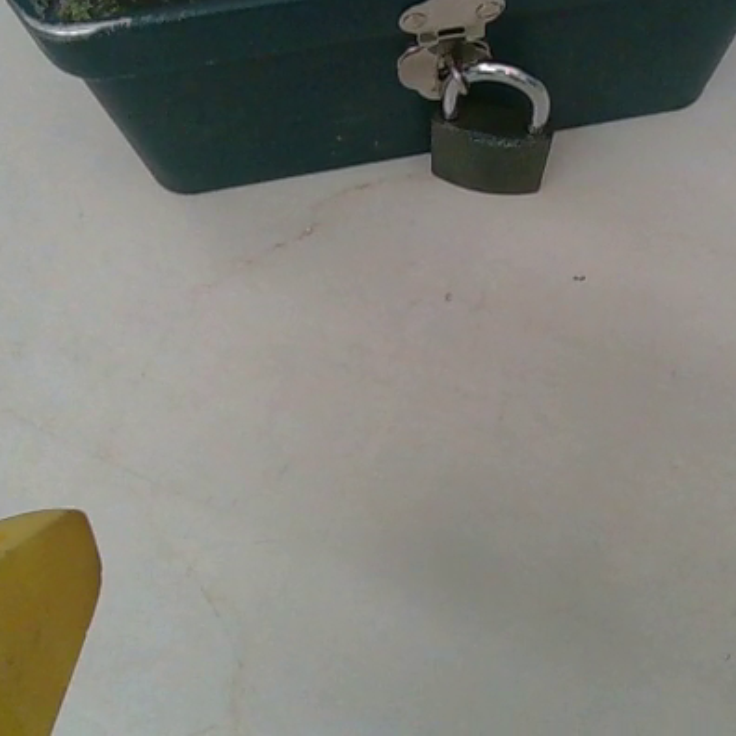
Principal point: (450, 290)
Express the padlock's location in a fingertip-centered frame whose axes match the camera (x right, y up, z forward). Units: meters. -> (0.010, 0.071, 0.095)
